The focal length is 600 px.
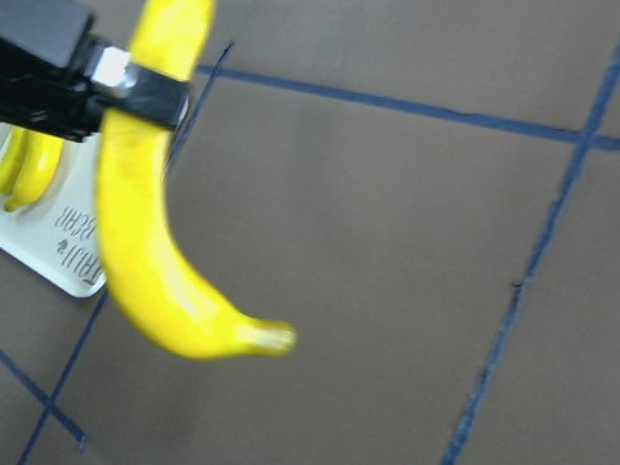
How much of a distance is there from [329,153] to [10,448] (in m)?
0.464

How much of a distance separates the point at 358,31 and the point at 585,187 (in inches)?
10.11

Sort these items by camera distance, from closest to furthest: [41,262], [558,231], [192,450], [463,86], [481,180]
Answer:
[558,231] < [481,180] < [463,86] < [192,450] < [41,262]

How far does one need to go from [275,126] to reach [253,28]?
0.134 m

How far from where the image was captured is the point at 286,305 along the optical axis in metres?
0.506

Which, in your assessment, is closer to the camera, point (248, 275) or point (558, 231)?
point (558, 231)

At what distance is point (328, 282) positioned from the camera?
1.614ft

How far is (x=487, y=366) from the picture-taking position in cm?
40.9

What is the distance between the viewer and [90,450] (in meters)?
0.576

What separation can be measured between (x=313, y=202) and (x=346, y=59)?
14.2 cm

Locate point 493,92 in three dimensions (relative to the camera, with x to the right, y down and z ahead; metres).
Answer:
(0.142, -0.110, 0.463)

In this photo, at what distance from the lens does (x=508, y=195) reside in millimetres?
434

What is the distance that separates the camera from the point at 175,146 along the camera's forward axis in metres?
0.639

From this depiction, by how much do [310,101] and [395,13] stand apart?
11.0cm

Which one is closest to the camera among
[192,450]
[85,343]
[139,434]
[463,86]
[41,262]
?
[463,86]

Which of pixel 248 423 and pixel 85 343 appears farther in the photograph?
pixel 85 343

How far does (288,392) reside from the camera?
0.482 m

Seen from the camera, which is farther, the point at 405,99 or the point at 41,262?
the point at 41,262

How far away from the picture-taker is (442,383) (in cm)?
42.1

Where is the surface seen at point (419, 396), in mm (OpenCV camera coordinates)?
(77, 115, 427)

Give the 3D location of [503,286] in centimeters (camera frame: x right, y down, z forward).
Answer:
(13.3, 3.7, 41.8)

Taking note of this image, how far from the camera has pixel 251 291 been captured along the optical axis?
52.9 centimetres

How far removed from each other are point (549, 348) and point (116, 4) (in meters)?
0.697
